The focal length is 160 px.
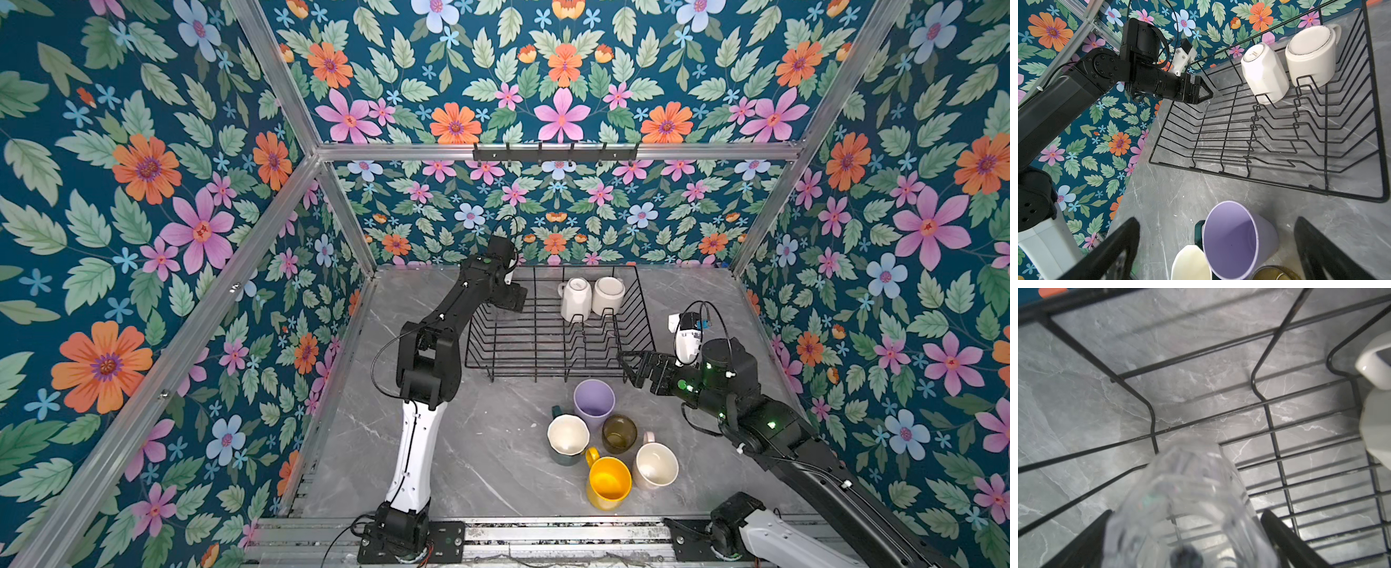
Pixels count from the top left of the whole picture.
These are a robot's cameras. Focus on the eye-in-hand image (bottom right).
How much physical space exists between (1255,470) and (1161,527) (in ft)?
0.42

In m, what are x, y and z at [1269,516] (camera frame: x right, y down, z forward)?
(0.035, 0.045, 0.089)

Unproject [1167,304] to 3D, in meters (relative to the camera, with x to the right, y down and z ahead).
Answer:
(-0.039, -0.120, 0.160)

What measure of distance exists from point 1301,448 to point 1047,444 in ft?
0.88

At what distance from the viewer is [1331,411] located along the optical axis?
0.17 meters

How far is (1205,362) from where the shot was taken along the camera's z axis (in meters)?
0.16

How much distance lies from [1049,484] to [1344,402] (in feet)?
1.05

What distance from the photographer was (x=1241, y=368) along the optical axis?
16.5 cm

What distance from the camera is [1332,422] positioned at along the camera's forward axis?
0.17 meters

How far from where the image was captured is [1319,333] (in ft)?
0.56

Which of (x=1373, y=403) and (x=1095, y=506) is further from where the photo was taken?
(x=1095, y=506)

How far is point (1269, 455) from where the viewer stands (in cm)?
16.8

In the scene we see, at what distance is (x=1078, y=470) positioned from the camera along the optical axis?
15.6 centimetres

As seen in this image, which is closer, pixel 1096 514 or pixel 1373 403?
pixel 1373 403

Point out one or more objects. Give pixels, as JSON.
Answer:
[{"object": "clear glass", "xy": [1187, 493]}]

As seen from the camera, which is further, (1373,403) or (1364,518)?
(1364,518)

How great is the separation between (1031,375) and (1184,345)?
0.548ft

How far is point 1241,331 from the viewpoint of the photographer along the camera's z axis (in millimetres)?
165
